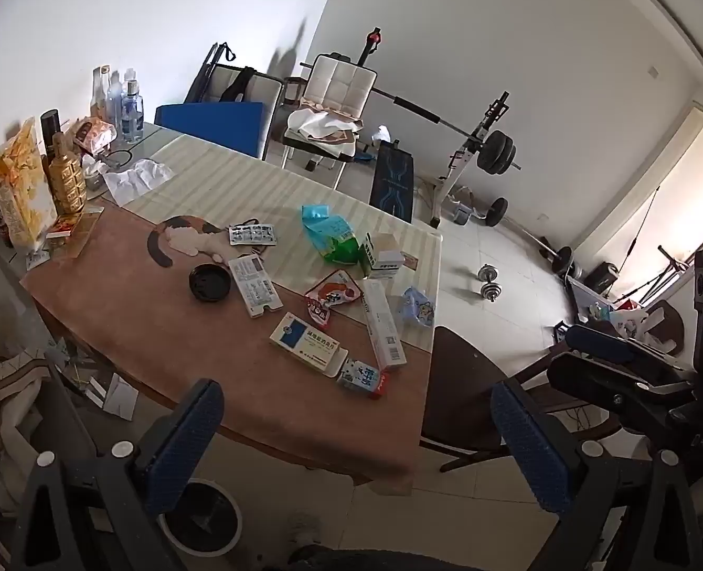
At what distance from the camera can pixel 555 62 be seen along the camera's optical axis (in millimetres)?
1444

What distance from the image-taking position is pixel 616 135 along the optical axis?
1.589m

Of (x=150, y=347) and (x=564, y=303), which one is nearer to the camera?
(x=150, y=347)

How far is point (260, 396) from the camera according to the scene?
0.357 meters

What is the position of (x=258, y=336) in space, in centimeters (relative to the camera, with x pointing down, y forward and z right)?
(6.5, 40.0, -12.0)

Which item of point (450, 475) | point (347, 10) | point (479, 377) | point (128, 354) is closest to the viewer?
point (128, 354)

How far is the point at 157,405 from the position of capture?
0.887m

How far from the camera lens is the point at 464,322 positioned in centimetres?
158.5

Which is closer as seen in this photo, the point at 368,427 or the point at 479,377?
the point at 368,427

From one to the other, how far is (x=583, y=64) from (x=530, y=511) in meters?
2.640

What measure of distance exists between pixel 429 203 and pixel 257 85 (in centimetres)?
150.5

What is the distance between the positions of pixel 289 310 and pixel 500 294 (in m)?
1.712

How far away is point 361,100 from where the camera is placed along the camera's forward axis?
4.839ft

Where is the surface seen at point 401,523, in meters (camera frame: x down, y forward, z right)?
(0.826, 0.890, 0.168)

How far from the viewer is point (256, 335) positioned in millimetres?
399

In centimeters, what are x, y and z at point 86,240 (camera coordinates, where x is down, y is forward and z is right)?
(-7.0, 37.8, -41.7)

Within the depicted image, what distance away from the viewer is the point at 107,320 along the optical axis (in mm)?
338

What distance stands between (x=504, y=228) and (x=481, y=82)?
1.163 m

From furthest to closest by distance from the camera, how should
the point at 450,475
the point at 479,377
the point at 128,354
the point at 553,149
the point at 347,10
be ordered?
the point at 553,149
the point at 347,10
the point at 450,475
the point at 479,377
the point at 128,354

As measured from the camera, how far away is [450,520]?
3.059 feet

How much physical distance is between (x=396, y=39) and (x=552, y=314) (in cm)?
216.2

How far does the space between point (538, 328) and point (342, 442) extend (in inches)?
73.21

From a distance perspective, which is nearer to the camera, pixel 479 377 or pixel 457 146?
pixel 479 377
